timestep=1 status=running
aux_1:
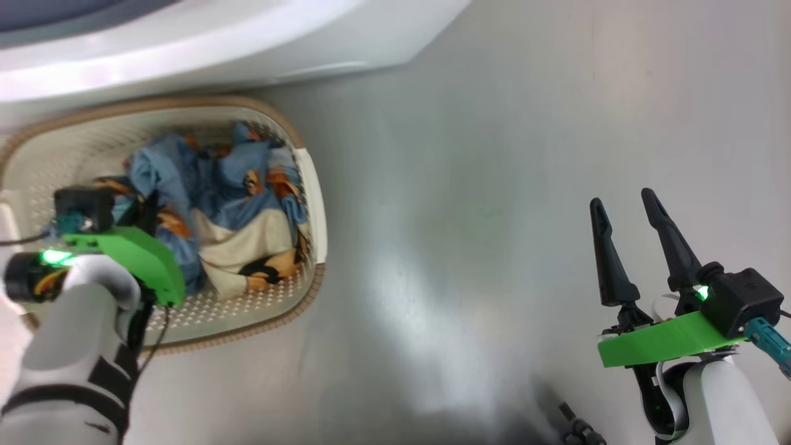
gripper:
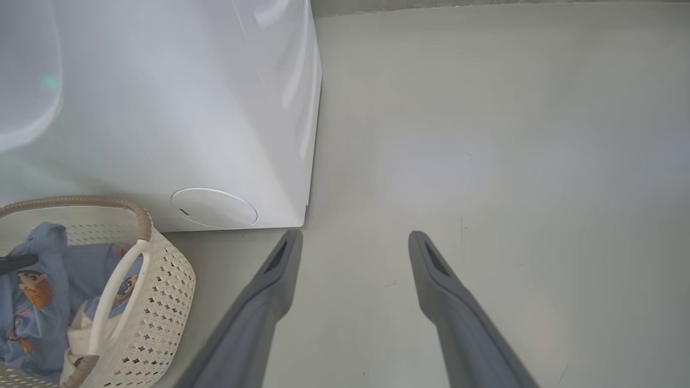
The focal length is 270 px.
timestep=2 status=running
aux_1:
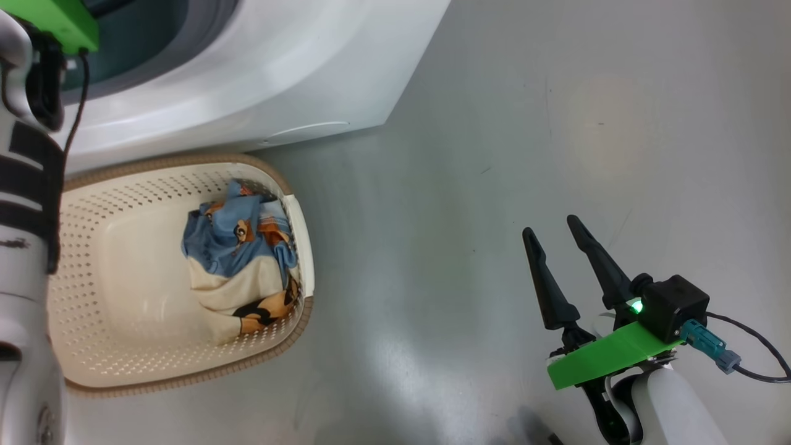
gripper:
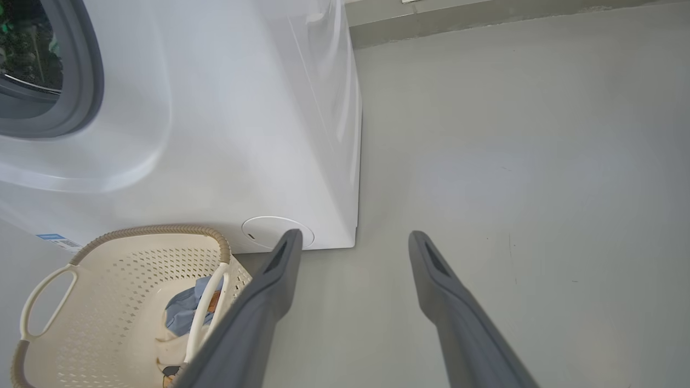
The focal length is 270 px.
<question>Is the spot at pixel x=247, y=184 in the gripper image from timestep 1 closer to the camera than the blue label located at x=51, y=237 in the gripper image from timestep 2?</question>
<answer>yes</answer>
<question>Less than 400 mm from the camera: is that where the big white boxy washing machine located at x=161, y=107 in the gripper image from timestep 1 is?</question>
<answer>yes</answer>
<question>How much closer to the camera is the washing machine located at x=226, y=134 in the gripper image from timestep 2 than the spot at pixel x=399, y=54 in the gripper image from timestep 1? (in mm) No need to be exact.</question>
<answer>392 mm</answer>
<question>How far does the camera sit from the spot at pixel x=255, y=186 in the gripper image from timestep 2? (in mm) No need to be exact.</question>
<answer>305 mm</answer>
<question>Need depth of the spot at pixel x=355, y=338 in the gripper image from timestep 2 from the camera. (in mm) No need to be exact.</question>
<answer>362 mm</answer>
